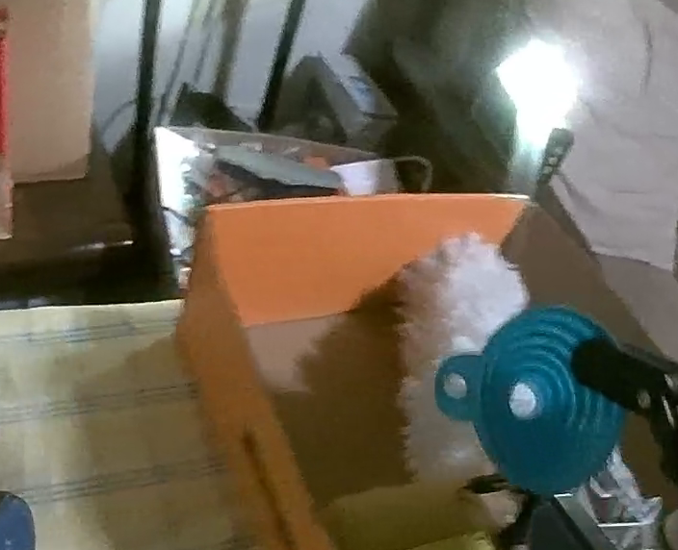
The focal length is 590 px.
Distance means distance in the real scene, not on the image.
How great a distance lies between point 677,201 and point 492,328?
0.954 metres

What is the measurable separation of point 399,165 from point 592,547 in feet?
2.633

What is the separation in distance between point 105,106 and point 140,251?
43.8 centimetres

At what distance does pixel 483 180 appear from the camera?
670 mm

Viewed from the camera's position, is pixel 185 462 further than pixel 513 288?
No

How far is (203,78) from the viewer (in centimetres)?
103.3

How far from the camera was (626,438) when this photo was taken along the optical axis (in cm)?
34.3

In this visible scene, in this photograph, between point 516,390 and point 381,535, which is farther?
point 381,535

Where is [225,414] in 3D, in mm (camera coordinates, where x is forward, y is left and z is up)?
(275, 54, -67)

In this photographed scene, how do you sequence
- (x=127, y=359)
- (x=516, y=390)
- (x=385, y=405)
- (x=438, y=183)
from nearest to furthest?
(x=516, y=390) < (x=127, y=359) < (x=385, y=405) < (x=438, y=183)

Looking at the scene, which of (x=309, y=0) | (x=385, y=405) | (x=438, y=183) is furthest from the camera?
(x=309, y=0)

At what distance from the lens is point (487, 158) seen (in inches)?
27.34

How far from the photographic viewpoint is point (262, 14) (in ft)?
3.184

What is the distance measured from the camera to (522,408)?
19.2 centimetres

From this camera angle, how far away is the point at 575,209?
0.902m

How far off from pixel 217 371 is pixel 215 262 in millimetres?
54

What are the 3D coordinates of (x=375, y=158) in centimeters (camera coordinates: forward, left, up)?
(82.0, -5.2, 16.3)

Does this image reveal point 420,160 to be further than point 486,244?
Yes

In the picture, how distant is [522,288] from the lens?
0.382 metres

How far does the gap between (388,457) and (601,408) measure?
158 mm

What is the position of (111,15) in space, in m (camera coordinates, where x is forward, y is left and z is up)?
(0.836, 0.350, 0.422)

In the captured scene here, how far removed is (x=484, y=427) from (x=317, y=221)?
0.159 metres

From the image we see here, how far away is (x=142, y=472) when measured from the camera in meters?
0.268
